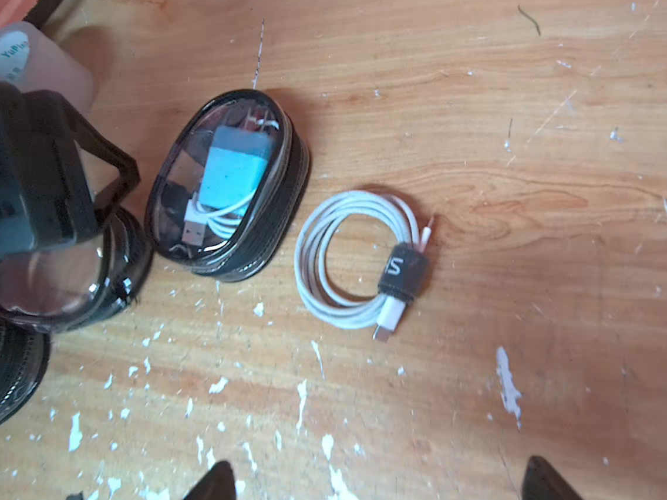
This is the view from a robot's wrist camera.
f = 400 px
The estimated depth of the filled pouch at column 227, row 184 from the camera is 23.7 centimetres.
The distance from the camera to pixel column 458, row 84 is 23.1 centimetres.
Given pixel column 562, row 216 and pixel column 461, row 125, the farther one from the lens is pixel column 461, row 125.
